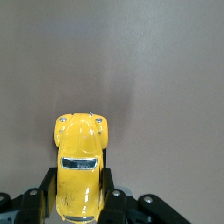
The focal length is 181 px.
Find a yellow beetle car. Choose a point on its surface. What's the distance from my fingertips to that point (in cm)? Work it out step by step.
Where the fingertips would meet: at (80, 178), depth ~ 16.4 cm
Yellow beetle car: at (80, 168), depth ~ 14.3 cm
Ahead = object depth - fingertip depth = 14.3 - 16.4 = -2.1 cm
Right of the fingertips ~ 0.1 cm
Down from the fingertips ~ -1.6 cm
Distance = sqrt(ahead**2 + right**2 + down**2) = sqrt((-2.1)**2 + 0.1**2 + (-1.6)**2) = 2.6 cm
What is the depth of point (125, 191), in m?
0.183
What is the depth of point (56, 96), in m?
0.177
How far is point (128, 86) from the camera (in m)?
0.176
